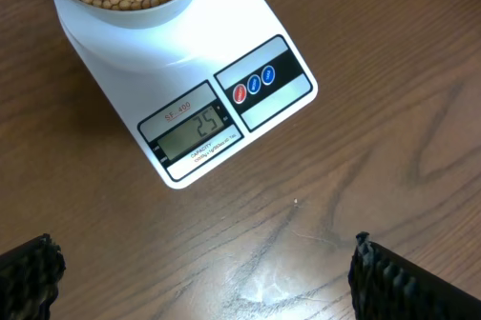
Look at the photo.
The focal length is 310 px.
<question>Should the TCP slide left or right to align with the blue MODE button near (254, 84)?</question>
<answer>right</answer>
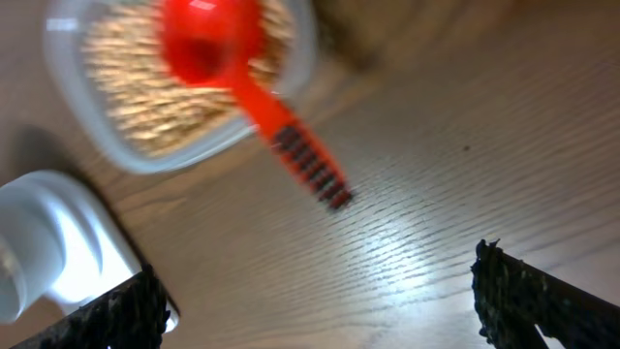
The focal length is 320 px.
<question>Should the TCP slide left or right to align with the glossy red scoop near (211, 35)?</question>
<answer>left</answer>
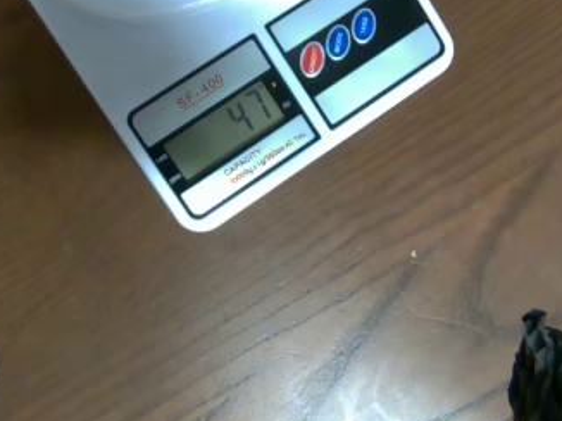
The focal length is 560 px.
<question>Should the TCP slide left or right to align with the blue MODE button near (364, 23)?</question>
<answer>right</answer>
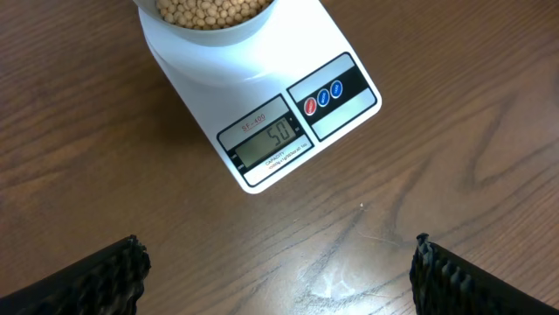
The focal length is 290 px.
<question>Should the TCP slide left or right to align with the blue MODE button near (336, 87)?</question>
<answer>right</answer>
